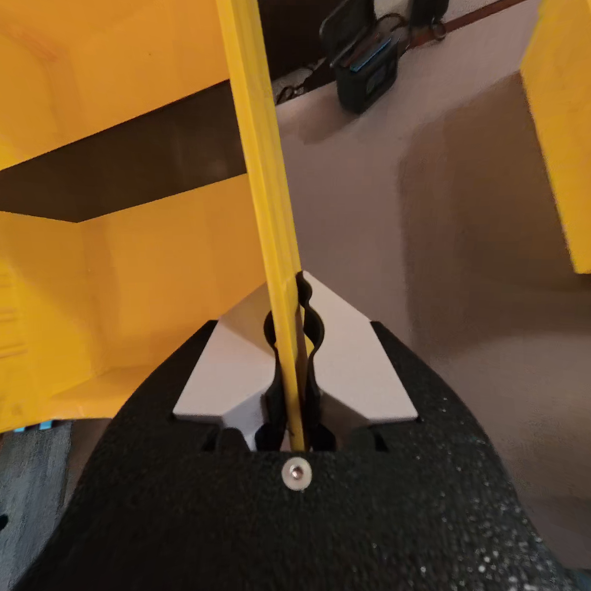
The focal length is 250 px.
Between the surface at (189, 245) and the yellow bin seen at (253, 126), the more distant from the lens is the surface at (189, 245).
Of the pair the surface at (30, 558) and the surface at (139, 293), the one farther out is the surface at (30, 558).
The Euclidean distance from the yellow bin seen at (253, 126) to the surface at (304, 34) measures 49.9cm.
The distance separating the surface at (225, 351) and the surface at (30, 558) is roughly 200.9cm.
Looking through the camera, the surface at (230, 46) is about 7.7cm away.
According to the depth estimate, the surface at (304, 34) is 42.1cm from the camera.
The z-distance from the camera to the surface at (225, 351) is 8.2cm.
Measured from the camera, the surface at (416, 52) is 36.2cm away.
